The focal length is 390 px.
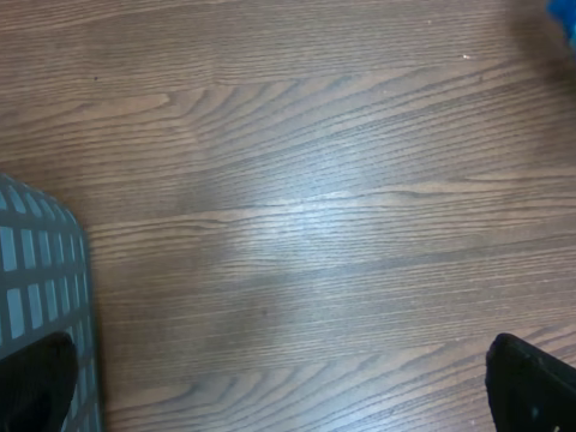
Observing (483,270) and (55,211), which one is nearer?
(55,211)

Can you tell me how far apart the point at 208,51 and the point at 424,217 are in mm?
279

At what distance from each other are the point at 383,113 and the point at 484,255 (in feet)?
0.589

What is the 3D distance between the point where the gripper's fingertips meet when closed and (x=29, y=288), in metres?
0.205

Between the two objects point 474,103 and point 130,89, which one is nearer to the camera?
point 130,89

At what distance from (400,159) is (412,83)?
0.268ft

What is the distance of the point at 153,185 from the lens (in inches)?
15.04

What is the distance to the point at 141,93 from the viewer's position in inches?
15.22

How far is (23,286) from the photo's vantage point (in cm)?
22.4

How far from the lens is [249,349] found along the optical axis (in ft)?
1.249

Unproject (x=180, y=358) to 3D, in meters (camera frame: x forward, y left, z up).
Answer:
(0.375, 0.105, -0.138)

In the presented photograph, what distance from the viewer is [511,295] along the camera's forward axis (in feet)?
1.331

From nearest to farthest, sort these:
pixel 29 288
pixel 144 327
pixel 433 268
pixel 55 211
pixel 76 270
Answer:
pixel 29 288
pixel 55 211
pixel 76 270
pixel 144 327
pixel 433 268

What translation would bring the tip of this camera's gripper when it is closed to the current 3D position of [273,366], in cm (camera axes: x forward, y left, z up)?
(28.7, 1.1, -11.4)

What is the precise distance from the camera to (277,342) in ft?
1.258

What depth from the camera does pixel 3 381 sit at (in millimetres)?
65

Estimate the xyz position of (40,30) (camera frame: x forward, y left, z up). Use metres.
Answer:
(0.382, 0.250, 0.187)

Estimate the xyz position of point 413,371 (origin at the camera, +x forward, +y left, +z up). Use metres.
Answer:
(0.392, -0.125, -0.156)

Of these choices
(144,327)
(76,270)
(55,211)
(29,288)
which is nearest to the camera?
(29,288)

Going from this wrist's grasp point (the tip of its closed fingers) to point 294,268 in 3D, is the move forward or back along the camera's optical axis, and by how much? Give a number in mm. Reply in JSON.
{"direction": "forward", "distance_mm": 294}

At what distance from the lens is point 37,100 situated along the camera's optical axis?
0.377 meters

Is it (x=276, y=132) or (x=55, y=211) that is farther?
(x=276, y=132)

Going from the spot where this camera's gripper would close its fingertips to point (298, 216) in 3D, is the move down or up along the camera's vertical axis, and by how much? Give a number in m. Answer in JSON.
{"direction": "up", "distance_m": 0.033}

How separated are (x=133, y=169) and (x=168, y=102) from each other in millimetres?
76

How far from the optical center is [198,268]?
1.250 feet

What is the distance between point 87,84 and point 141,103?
5.7 cm

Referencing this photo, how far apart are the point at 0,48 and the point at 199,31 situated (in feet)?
0.651
